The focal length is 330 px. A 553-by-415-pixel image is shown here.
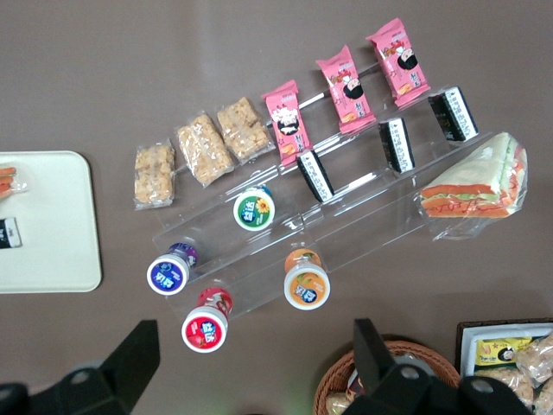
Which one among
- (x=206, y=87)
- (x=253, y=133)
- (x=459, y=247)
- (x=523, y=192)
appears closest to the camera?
(x=523, y=192)

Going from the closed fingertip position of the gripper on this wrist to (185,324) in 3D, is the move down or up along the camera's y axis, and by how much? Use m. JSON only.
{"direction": "down", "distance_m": 0.089}

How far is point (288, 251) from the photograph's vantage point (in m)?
0.63

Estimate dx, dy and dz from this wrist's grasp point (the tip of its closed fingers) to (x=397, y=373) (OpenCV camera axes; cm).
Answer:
(4.4, -0.5, -5.8)

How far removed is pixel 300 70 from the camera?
1.882 ft

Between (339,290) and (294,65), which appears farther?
(339,290)

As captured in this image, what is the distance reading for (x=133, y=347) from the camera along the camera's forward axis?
0.12m

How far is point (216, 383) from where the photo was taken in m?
0.68

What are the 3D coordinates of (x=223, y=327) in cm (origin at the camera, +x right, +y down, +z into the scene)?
(-7.0, 14.6, 40.8)

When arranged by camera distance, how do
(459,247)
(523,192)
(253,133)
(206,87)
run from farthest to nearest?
1. (459,247)
2. (206,87)
3. (253,133)
4. (523,192)

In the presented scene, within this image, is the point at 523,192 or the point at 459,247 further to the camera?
the point at 459,247

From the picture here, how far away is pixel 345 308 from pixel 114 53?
2.051 feet

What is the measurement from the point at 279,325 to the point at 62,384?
1.950ft

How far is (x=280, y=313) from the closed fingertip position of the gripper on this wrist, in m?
0.52

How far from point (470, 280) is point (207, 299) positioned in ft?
1.66

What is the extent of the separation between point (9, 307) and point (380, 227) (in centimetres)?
73.6

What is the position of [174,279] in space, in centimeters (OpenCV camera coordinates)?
(-14.7, 9.9, 46.1)

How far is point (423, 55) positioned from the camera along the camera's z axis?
56.9cm

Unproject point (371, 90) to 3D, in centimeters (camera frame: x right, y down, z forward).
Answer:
(15.7, -20.4, 57.5)

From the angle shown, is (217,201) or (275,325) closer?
(217,201)

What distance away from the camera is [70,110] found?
1.910ft

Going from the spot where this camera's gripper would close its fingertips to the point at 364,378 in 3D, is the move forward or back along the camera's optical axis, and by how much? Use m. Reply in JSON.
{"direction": "back", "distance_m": 0.034}

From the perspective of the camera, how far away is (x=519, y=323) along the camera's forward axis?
64.7 cm

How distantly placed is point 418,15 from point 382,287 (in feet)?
1.60

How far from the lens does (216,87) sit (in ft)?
1.90

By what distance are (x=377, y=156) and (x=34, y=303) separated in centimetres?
71.4

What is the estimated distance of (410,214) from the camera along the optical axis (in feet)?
2.03
